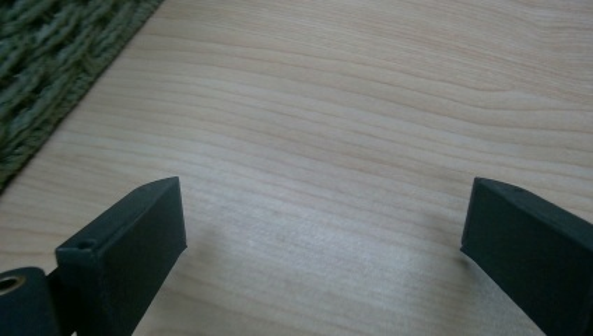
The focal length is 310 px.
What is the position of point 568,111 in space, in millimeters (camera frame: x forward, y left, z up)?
(127, -115, 24)

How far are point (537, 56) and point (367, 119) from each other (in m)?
0.091

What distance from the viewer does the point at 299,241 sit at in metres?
0.104

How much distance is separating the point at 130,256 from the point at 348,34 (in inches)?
5.37

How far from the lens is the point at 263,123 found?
12.7 cm

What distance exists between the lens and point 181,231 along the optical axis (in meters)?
0.082

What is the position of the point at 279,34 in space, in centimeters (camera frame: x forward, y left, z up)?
(15.1, 0.8, 6.6)

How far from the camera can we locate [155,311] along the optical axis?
0.095 metres

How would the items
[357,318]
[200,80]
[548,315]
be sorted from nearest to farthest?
1. [548,315]
2. [357,318]
3. [200,80]

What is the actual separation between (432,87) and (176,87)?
0.114 meters

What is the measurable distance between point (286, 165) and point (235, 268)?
1.62 inches

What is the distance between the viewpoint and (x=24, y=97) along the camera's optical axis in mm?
111

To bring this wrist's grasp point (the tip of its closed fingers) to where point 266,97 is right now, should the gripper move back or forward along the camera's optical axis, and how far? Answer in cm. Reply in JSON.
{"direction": "forward", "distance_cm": 2.1}

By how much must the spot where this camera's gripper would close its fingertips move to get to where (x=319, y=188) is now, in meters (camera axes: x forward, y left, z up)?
(0.001, 0.000, -0.001)

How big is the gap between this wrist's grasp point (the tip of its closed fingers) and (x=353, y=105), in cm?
4.1

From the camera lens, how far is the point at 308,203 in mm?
110

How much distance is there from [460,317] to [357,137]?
0.230 feet

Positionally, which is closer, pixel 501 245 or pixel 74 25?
pixel 501 245

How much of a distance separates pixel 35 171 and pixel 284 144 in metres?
0.098

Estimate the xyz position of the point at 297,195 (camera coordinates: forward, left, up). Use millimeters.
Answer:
(112, 0, -10)

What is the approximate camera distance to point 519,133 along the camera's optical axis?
4.83 inches

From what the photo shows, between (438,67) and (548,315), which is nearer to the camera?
(548,315)

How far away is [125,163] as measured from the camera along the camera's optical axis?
0.392ft

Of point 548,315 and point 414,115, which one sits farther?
point 414,115

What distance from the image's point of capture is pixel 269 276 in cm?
9.9

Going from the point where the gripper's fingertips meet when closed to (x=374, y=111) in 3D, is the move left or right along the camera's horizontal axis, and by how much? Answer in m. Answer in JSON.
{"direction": "right", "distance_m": 0.024}

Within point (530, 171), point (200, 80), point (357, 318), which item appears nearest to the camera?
point (357, 318)
